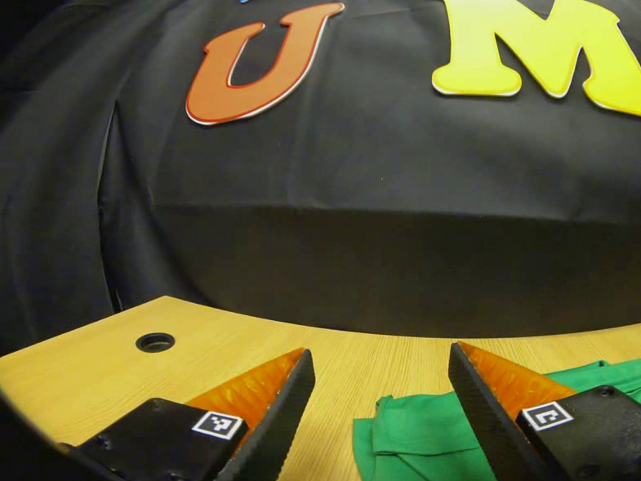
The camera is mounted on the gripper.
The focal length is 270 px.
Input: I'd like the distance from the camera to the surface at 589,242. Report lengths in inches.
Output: 7.2
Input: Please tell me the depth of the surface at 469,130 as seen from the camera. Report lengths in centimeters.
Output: 22.2
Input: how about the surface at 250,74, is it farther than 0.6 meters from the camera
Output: no
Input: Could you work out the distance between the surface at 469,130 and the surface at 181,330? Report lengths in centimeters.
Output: 48.3
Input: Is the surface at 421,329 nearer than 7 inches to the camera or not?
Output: no
